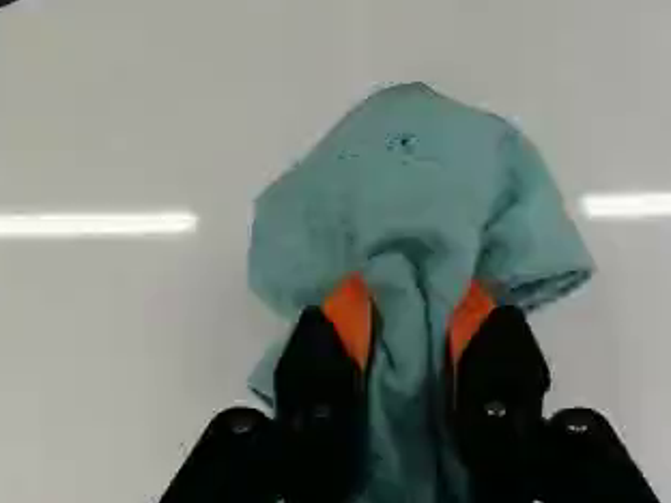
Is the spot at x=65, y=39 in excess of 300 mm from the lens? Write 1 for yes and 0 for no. 1
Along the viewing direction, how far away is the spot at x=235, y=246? approx. 305 mm
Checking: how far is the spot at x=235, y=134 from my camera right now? approx. 329 mm
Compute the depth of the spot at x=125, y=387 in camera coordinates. approx. 286 mm
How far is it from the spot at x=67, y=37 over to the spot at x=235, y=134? approx. 150 mm
